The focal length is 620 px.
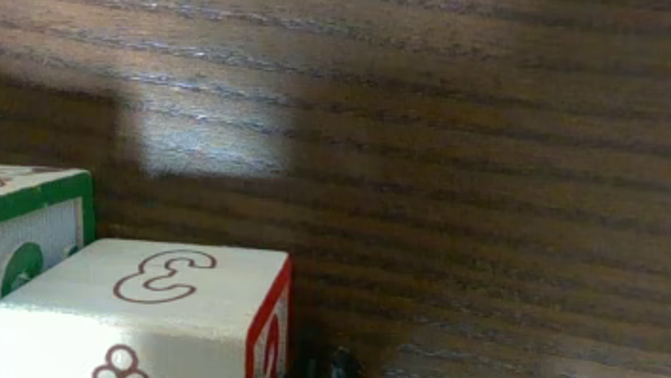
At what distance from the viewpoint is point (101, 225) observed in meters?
0.096

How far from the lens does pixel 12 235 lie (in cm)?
7.4

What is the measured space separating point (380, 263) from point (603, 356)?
3.6 cm

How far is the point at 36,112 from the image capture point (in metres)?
0.094

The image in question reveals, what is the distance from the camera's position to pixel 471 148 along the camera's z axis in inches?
3.50

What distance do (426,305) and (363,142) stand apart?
2.6 centimetres

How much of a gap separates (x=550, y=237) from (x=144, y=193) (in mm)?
62

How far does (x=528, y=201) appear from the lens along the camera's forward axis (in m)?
0.090

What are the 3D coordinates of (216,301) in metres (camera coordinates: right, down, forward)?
(-0.014, 0.013, 0.073)

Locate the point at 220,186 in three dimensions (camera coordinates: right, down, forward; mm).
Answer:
(-18, 0, 93)

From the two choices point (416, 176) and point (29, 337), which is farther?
point (416, 176)

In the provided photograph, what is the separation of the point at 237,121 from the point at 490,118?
3.7 centimetres

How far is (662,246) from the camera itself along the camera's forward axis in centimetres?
8.9

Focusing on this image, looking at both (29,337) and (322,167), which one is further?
(322,167)

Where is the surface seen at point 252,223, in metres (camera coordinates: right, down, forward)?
(-0.013, 0.005, 0.094)

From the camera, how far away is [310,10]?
88 millimetres

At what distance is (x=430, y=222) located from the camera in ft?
0.300

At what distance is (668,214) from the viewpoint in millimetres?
88

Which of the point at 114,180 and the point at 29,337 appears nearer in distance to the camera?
the point at 29,337
